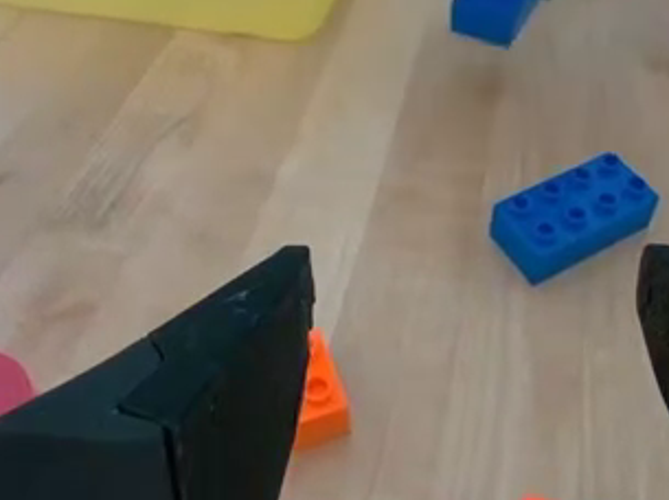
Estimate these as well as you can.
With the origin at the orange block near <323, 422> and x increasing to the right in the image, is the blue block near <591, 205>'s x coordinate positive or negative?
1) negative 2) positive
2

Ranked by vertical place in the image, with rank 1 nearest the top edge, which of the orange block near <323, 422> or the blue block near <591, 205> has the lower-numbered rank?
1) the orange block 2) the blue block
2

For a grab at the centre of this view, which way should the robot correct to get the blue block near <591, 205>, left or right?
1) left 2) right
2

